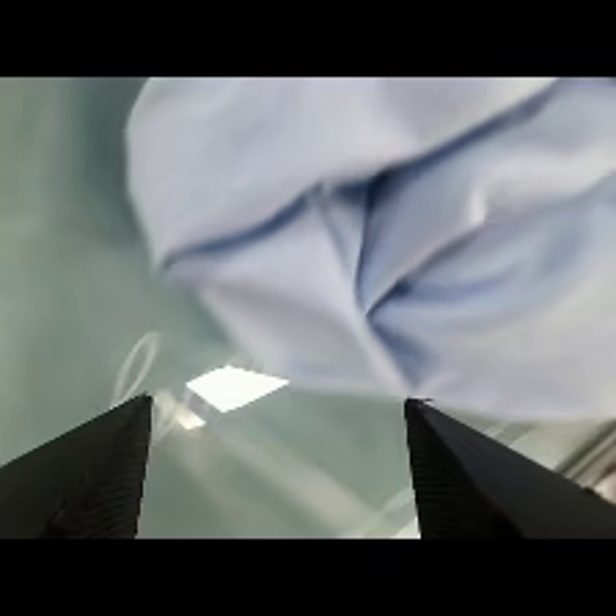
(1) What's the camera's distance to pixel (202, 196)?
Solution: Close to 8.3 inches.
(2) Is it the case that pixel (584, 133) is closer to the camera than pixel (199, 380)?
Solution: no
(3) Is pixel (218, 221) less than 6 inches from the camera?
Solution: no
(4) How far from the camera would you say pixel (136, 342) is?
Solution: It's about 8.3 inches away.
